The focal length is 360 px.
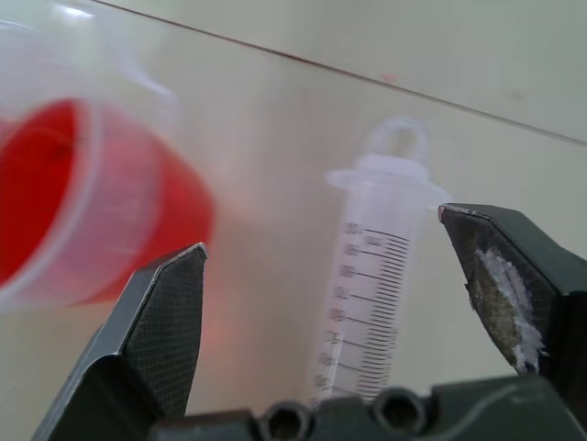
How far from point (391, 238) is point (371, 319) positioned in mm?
38

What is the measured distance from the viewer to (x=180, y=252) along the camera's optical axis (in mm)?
91

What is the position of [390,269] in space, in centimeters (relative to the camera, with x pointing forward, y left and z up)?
(16.2, -4.6, -2.2)

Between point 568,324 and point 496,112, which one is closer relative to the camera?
point 568,324

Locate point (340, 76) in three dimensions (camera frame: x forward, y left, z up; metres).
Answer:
(0.206, -0.030, 0.082)

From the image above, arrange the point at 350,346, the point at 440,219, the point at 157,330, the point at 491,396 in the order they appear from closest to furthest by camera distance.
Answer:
the point at 491,396 < the point at 157,330 < the point at 440,219 < the point at 350,346

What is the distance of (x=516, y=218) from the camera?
7.7 centimetres

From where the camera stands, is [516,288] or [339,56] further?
[339,56]

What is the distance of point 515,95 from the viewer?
0.643ft

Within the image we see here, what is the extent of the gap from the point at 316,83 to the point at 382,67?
3.8cm

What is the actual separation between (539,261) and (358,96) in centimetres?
15.8

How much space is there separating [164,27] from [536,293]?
24.1cm

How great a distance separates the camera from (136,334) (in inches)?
2.46

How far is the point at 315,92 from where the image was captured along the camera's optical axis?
20.5cm

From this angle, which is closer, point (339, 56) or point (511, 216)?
point (511, 216)

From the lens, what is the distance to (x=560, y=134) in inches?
7.54

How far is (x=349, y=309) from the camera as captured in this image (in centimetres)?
16.2

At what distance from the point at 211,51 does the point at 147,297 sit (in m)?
0.189

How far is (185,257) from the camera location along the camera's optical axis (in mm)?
91

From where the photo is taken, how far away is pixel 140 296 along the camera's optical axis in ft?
0.228

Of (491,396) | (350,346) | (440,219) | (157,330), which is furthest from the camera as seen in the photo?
(350,346)

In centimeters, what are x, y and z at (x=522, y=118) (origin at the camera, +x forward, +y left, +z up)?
(19.3, -12.7, 5.5)

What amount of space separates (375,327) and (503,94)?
0.479 ft
